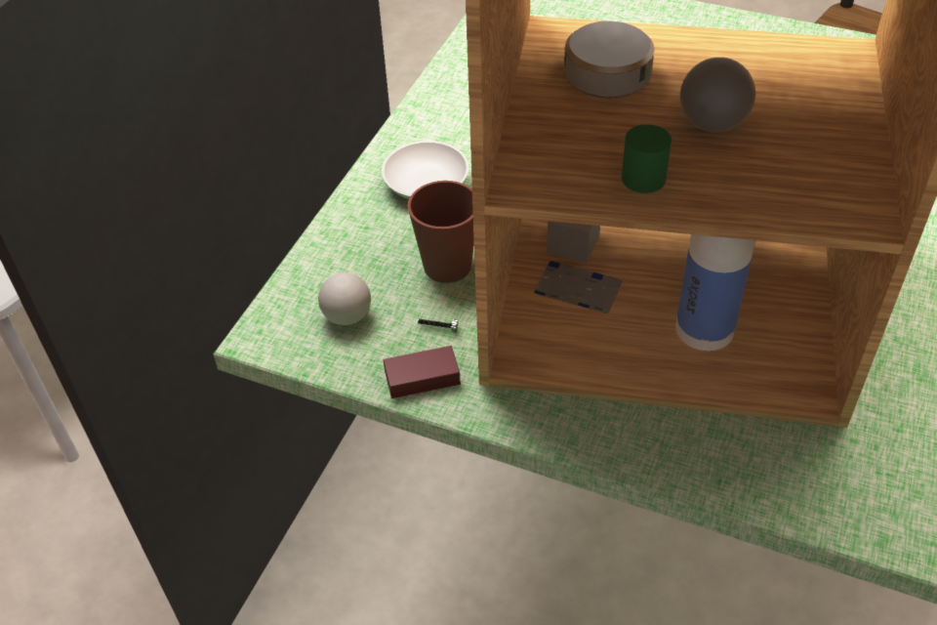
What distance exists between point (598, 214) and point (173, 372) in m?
0.829

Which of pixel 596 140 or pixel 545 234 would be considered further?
pixel 545 234

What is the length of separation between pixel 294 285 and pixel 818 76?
597mm

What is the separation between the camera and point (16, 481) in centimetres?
218.0

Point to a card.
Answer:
(578, 286)

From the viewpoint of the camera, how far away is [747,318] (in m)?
1.151

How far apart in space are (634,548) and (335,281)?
1.112 m

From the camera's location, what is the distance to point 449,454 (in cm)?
219.4

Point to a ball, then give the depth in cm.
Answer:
(717, 95), 93.9 cm

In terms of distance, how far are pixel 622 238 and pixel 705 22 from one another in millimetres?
482

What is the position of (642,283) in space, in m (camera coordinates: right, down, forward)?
(0.192, -0.032, 1.191)

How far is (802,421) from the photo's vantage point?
1.070 m

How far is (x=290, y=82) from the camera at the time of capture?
5.328ft

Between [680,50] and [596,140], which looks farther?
[680,50]

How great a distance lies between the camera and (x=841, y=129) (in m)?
0.986

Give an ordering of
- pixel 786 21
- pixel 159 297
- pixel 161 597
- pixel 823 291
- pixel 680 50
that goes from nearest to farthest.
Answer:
pixel 680 50
pixel 823 291
pixel 159 297
pixel 786 21
pixel 161 597

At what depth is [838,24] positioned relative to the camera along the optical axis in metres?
2.379

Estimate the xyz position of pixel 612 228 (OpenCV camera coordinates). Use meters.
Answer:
(0.167, -0.098, 1.252)

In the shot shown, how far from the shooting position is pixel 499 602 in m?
1.972
